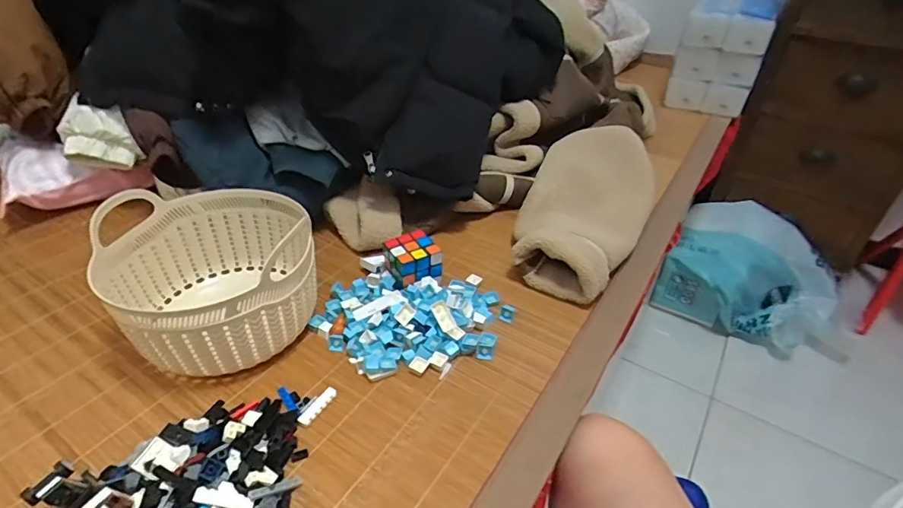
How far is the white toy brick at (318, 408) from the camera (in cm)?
51.0
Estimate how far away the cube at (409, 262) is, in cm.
65.9
